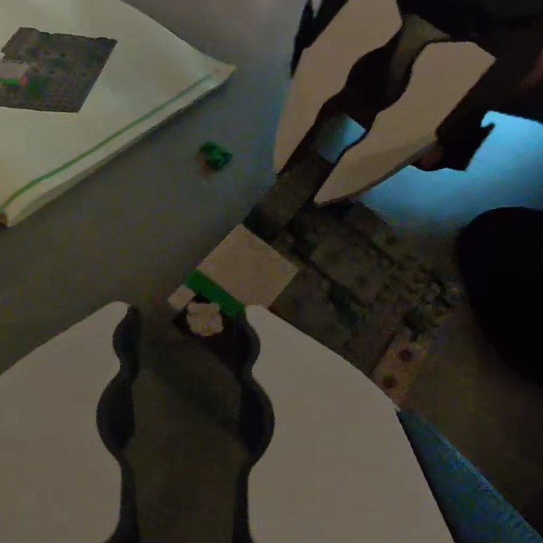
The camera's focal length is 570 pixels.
How far is the spot at pixel (114, 156) from me, looking through this camera? Answer in a sentence. -> Along the camera's viewing axis, the spot at pixel (114, 156) is 288 mm out.
I want to know how far the spot at pixel (285, 55) is from the camera. Answer in a sentence. -> In this image, the depth of the spot at pixel (285, 55) is roughly 421 mm.
Please identify which of the spot at pixel (202, 523) and the spot at pixel (323, 95) is nearest the camera. Answer in a sentence. -> Of the spot at pixel (202, 523) and the spot at pixel (323, 95), the shallower in depth is the spot at pixel (202, 523).
Checking: how far is the spot at pixel (114, 156) from the spot at pixel (285, 55)? Answer in a sentence. -> The estimated distance from the spot at pixel (285, 55) to the spot at pixel (114, 156) is 181 mm.
dist the spot at pixel (323, 95) to the spot at pixel (202, 523)? Answer in a sentence. -> The estimated distance from the spot at pixel (202, 523) to the spot at pixel (323, 95) is 185 mm.
